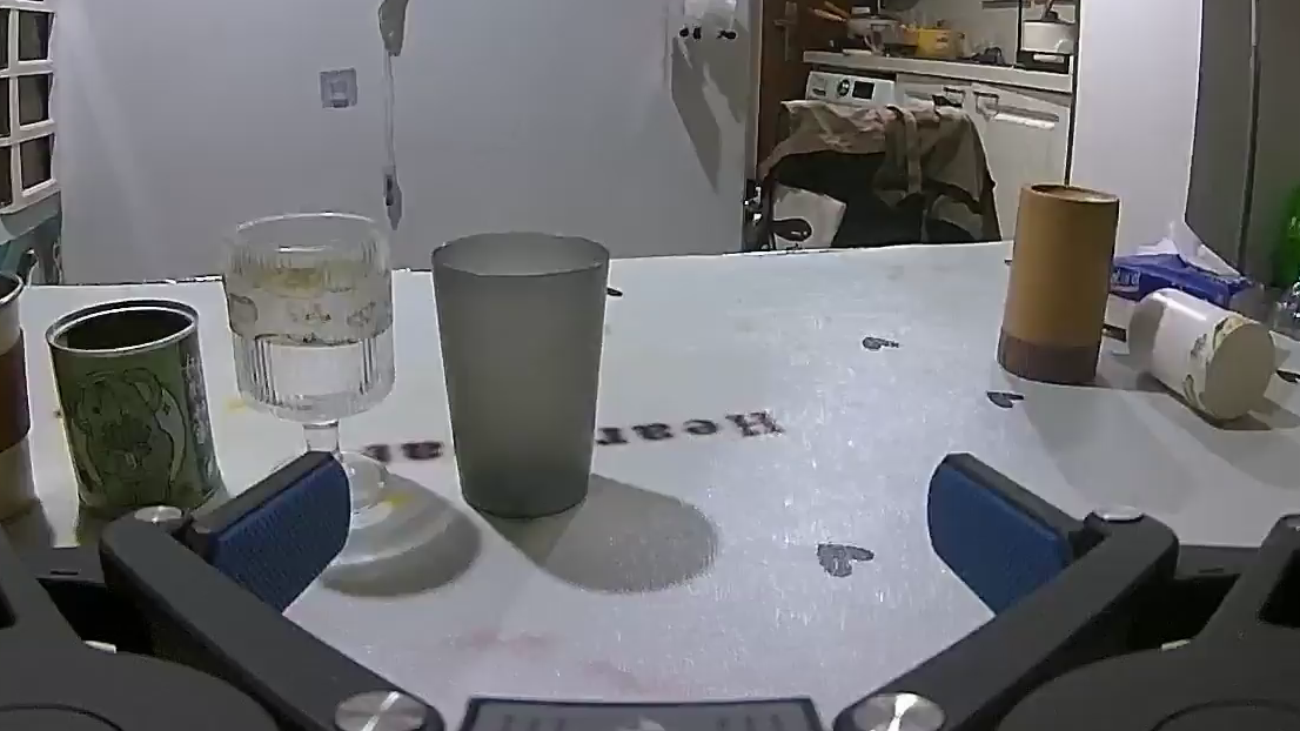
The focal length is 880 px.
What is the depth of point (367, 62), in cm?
124.6
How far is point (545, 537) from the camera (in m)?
0.350
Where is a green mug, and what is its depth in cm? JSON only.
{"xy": [127, 366], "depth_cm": 31.6}
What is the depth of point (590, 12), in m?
1.311
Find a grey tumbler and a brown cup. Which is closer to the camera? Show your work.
Grey tumbler: at (520, 297), depth ≈ 34.0 cm
Brown cup: at (1067, 228), depth ≈ 49.5 cm
Compare the depths: 34.0 < 49.5
Closer: grey tumbler
